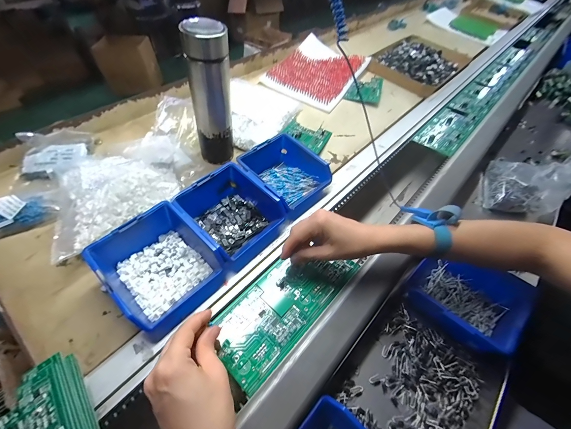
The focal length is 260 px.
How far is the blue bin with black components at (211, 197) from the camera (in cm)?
39.5
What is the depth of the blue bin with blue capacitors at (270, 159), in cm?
45.5
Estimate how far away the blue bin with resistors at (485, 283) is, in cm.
37.2
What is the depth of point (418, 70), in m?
0.807
